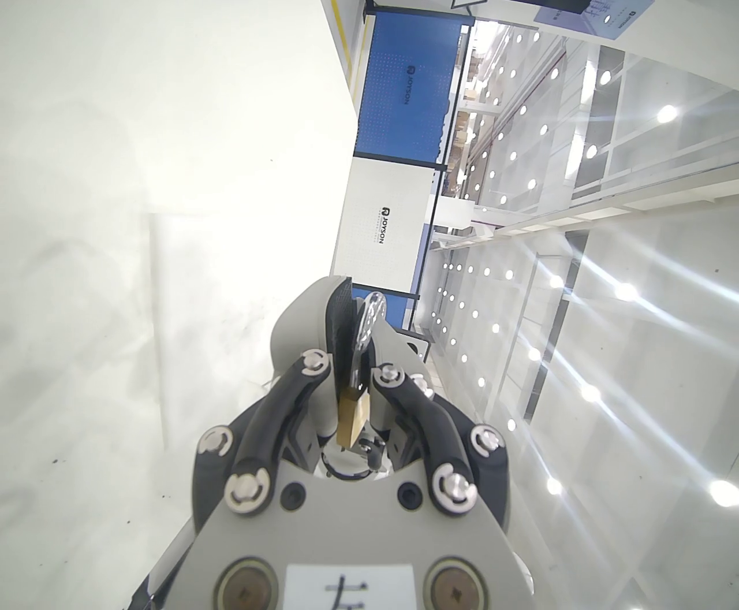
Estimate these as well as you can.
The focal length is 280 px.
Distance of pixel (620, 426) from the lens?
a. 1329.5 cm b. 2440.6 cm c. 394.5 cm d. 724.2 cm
c
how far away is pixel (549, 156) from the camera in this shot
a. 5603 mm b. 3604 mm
a
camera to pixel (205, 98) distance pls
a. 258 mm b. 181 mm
b
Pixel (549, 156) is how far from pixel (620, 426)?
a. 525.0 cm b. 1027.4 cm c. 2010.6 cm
a
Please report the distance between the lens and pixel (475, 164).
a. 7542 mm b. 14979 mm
a
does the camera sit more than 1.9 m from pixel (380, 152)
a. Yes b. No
a
